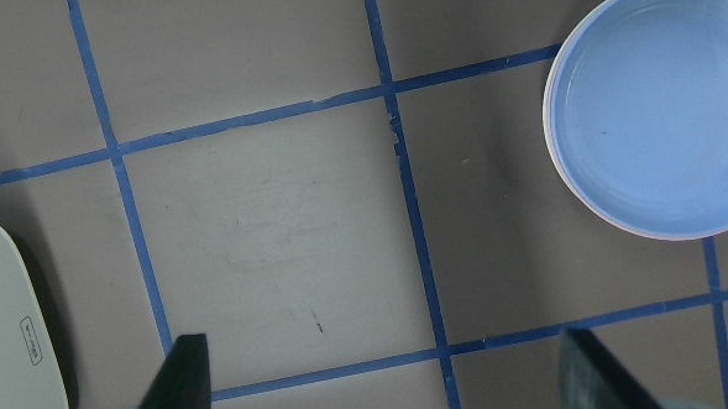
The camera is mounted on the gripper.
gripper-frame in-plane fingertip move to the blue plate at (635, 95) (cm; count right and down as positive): 23.2, -5.7
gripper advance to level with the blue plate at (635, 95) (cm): 32.2
